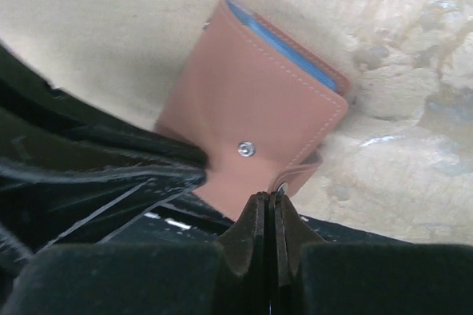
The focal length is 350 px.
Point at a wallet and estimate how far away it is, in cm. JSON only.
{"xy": [256, 103], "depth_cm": 16.3}
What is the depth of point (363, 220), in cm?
20.3
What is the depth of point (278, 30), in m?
0.165
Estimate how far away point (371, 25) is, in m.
0.154
